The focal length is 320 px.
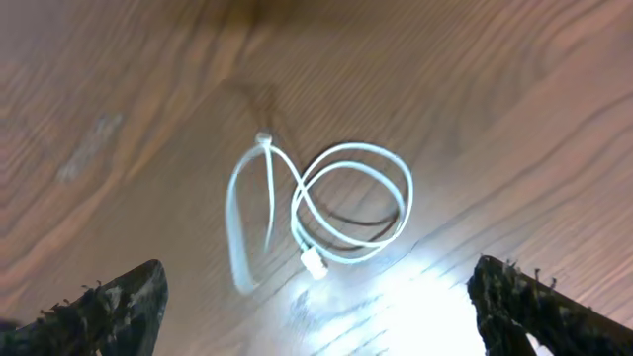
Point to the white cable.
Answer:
(331, 214)

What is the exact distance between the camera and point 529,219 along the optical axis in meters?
0.270

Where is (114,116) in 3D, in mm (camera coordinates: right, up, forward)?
(-173, 53, 277)

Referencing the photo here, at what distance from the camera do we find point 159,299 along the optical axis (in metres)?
0.093

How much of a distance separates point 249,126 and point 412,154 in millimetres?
139

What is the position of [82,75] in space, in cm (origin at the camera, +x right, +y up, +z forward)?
(-19.9, 8.7, 27.3)

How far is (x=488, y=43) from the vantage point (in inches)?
9.96

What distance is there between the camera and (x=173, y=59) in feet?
0.878

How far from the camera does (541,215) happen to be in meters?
0.268

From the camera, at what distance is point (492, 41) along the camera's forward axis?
25.3cm

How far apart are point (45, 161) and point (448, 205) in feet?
1.174

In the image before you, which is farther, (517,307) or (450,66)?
(450,66)

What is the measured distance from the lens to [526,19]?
0.249 metres

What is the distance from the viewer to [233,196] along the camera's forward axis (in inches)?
11.06

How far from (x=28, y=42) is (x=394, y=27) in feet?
1.010

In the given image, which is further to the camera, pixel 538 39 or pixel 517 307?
pixel 538 39

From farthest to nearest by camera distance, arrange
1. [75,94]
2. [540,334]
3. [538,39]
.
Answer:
[75,94] → [538,39] → [540,334]

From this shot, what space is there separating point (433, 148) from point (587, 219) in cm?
14.3
